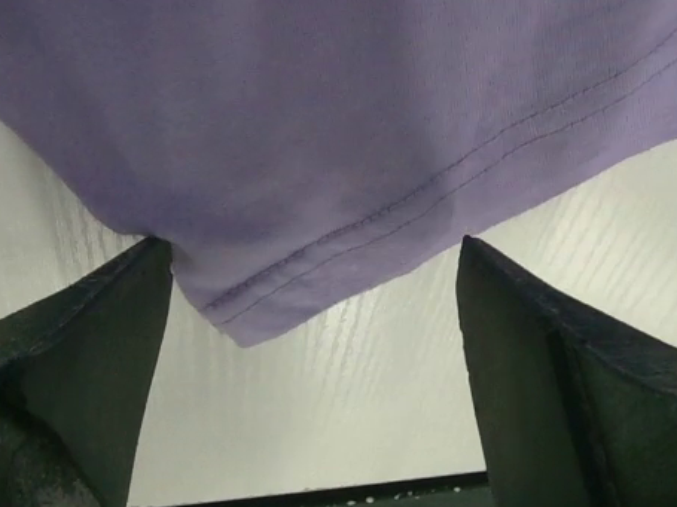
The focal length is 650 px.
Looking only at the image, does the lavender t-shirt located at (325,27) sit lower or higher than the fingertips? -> In the image, the lavender t-shirt located at (325,27) appears higher than the fingertips.
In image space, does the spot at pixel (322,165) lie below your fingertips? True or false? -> False.
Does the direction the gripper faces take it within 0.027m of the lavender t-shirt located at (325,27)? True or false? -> false
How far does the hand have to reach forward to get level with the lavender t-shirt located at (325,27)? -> Close to 1.7cm.
